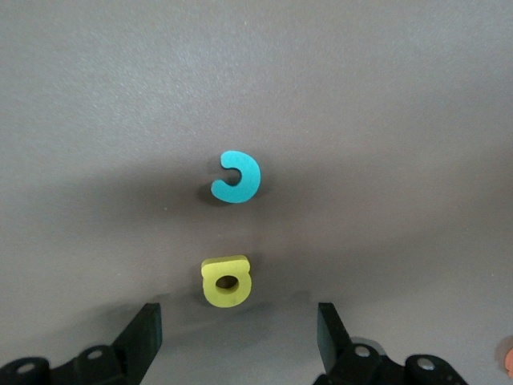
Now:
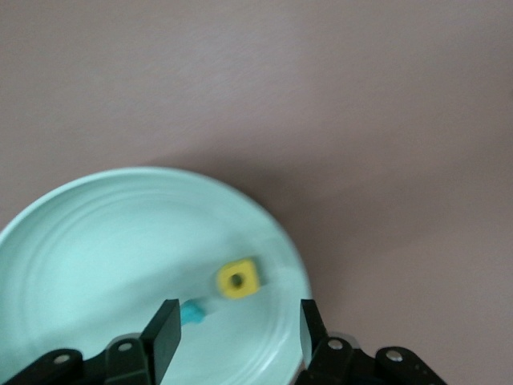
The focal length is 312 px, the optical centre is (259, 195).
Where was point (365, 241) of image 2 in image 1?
out of view
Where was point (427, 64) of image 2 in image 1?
[50, 142]
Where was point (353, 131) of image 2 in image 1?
out of view
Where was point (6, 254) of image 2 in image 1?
out of view
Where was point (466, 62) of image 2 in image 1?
[118, 147]
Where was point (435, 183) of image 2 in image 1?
[76, 311]
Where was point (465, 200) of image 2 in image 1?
hidden
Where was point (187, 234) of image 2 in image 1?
out of view
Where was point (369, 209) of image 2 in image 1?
out of view
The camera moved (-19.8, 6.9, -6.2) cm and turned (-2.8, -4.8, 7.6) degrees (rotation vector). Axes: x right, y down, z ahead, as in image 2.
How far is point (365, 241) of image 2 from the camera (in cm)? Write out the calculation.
Match in image 1: out of view, so can't triangulate
Estimated depth: about 22.6 cm
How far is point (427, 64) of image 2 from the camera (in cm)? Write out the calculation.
Match in image 1: (50, 142)
Lens distortion: small
Without the rotation = (50, 142) rotated by (2.8, 4.8, -7.6) degrees = (79, 155)
Disparity in x = 79 - 427 = -348 px
Pixels from centre = 79 - 259 = -180 px
Depth = (focal length * move right - pixels from centre * move ahead) / disparity = (312 * (-19.8) - (-180) * (-6.2)) / (-348) = (-6177.6 - 1116) / (-348) = -7293.6 / (-348) = 21.0 cm
